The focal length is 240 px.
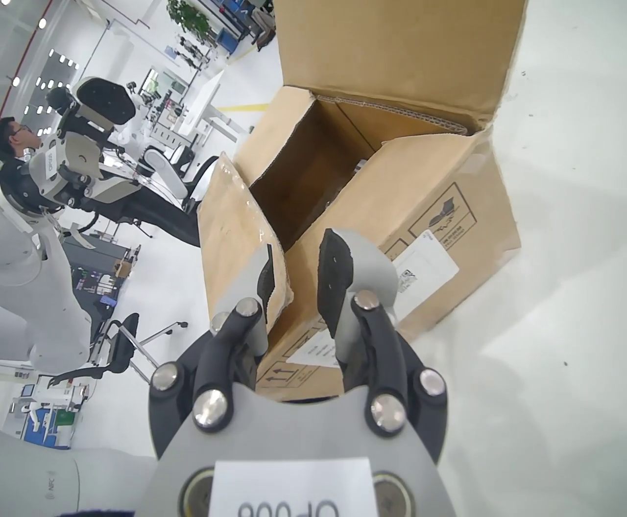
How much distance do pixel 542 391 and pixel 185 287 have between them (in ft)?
8.567

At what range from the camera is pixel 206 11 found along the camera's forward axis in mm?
4443

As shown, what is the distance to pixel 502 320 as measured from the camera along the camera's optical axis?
0.193m

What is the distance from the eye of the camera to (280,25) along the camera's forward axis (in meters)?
0.263

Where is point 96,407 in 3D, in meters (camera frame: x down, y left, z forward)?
(2.174, 2.857, 2.865)

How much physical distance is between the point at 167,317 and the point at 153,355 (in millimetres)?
388

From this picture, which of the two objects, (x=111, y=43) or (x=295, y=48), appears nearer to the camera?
(x=295, y=48)

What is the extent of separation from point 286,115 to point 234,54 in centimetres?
625.1

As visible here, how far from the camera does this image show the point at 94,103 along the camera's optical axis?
0.238 meters

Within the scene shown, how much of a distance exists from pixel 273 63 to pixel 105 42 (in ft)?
20.918

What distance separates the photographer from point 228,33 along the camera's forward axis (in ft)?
15.378

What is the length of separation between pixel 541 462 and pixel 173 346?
247.2 cm

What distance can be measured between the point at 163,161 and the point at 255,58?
9.293 feet

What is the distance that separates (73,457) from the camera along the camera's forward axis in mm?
298

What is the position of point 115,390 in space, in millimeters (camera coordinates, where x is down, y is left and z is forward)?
(1733, 2326, 2619)

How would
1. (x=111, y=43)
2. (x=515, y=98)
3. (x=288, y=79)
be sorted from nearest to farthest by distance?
(x=515, y=98), (x=288, y=79), (x=111, y=43)

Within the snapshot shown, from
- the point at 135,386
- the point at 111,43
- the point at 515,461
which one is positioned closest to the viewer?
the point at 515,461

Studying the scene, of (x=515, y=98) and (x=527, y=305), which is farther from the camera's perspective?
(x=515, y=98)

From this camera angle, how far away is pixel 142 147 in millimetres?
1799

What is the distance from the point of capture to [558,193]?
19.1 cm

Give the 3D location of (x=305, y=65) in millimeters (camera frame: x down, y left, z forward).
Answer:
(-204, 5, 260)

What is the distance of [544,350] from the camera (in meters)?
0.166

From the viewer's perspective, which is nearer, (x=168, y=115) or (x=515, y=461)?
(x=515, y=461)
